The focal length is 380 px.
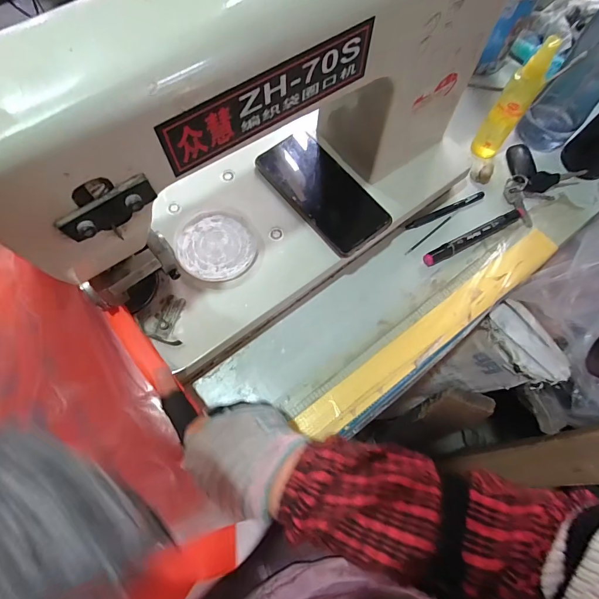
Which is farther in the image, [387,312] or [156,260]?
[387,312]

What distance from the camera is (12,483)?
0.124 meters

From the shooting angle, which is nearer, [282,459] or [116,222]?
[116,222]

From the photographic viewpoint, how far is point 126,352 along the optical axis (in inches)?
14.96

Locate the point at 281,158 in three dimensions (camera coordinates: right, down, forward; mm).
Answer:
(-22, -168, 449)

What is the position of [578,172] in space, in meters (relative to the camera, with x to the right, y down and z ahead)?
(0.376, -0.171, 0.507)

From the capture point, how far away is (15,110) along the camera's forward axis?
0.181m

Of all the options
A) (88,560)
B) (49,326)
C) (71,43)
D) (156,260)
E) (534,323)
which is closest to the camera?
(88,560)

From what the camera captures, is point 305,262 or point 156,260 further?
point 305,262

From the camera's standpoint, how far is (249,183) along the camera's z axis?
0.452 metres

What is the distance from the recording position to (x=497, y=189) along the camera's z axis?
52.3cm

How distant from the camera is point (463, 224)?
49.4 centimetres

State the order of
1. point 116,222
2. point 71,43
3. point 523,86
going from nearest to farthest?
point 71,43 < point 116,222 < point 523,86

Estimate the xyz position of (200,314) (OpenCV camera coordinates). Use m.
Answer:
(-0.105, 0.016, 0.399)

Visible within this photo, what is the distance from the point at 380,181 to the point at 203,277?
9.49 inches

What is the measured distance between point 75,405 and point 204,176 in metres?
0.288

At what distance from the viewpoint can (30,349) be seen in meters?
0.367

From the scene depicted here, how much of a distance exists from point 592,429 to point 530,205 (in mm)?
325

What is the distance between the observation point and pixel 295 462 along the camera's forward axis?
10.97 inches

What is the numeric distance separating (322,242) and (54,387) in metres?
0.308

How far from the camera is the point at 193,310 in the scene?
401 mm

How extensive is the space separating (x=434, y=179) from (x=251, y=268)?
10.05 inches

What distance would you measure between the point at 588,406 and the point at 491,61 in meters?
0.523
